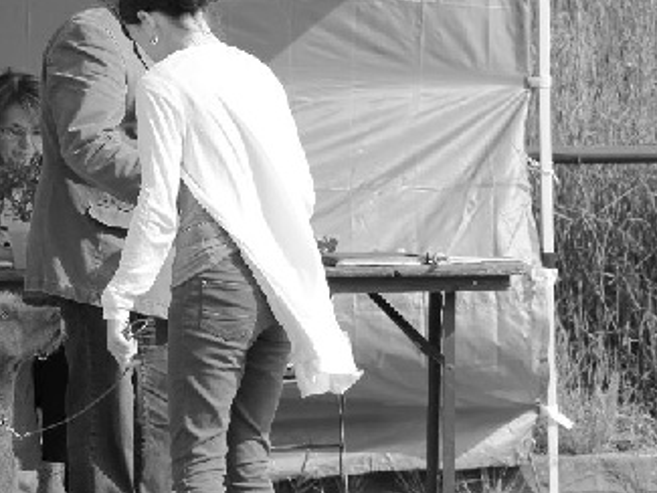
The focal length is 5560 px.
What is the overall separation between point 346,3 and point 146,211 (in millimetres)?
7540

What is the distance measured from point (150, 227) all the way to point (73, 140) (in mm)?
2333

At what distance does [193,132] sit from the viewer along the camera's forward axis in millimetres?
13928

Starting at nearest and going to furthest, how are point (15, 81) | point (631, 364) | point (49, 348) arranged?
point (49, 348) < point (15, 81) < point (631, 364)

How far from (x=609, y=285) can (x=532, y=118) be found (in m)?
1.65

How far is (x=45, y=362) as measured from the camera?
18980 mm

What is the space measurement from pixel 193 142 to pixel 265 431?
80cm

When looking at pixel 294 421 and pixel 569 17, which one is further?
pixel 569 17

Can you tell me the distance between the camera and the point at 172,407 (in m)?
14.1

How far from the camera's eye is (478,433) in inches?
840

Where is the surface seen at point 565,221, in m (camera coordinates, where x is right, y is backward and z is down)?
(1.04, -24.39, -0.11)

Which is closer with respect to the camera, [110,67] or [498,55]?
[110,67]

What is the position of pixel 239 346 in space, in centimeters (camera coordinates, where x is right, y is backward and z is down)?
(-22, -1391, 25)

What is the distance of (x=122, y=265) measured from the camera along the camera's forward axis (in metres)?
13.9

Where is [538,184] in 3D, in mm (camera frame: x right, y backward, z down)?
(874, -23171, -256)

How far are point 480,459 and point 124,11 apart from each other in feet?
23.4

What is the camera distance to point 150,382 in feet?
57.0

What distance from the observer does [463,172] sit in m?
21.3

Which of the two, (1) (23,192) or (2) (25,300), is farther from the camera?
(1) (23,192)

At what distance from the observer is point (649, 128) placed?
83.1 ft

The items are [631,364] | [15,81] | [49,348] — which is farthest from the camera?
[631,364]

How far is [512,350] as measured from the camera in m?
21.2

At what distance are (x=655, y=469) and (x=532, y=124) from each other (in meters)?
2.13
